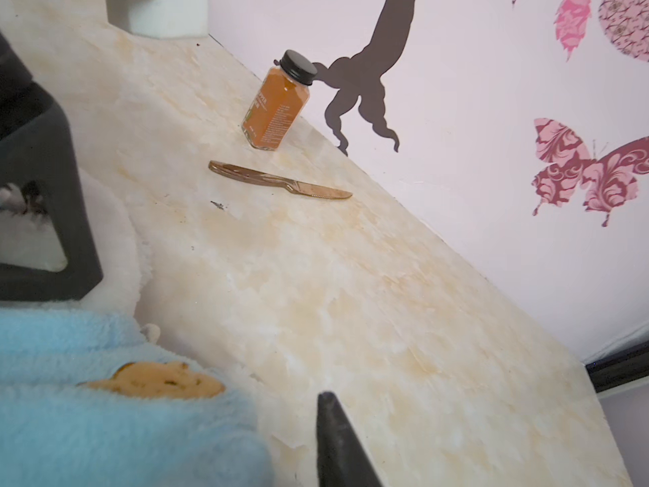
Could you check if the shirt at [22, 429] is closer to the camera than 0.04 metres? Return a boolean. false
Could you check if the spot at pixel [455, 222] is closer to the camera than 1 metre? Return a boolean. true
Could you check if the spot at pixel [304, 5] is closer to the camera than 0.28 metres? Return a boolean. false
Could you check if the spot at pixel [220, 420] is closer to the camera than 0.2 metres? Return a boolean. true
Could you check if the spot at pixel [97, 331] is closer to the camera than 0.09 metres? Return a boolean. false
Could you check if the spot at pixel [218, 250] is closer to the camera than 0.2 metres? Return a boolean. false
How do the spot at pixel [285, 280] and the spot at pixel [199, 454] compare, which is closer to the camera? the spot at pixel [199, 454]
